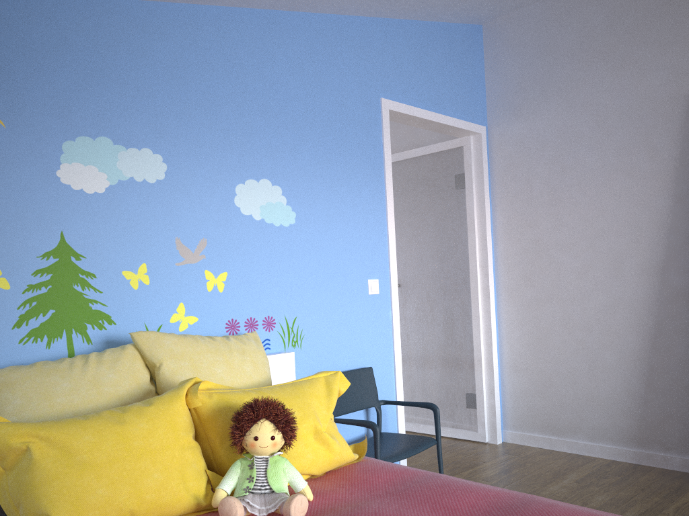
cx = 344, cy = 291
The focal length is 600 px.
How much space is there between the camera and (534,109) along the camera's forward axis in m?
3.78

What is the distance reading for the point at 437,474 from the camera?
6.50ft

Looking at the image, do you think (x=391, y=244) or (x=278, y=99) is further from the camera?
(x=391, y=244)

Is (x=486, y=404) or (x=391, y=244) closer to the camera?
(x=391, y=244)

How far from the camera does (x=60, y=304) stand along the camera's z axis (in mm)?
2089

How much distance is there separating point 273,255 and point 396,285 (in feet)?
2.79

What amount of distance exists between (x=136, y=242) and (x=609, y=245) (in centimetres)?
263

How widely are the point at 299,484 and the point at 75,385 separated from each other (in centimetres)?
75

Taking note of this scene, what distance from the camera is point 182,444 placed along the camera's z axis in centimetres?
167

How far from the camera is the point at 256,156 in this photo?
106 inches

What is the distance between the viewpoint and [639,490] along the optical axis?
9.78 ft

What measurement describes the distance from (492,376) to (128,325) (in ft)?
8.28

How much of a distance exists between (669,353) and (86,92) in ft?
10.2

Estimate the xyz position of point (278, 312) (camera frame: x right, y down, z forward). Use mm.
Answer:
(-306, 102, 2749)

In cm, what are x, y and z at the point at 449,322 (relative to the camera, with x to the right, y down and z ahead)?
(74, 22, 416)

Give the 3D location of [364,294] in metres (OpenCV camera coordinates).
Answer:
(0.10, 0.02, 3.15)

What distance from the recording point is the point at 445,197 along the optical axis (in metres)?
4.15

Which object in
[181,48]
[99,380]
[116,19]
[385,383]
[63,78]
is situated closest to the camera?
[99,380]

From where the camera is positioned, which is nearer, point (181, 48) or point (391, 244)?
point (181, 48)

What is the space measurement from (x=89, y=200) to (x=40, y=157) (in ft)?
0.69

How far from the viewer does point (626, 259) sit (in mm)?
3409

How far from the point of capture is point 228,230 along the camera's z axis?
8.46ft

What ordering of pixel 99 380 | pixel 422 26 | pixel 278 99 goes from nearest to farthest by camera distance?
pixel 99 380
pixel 278 99
pixel 422 26
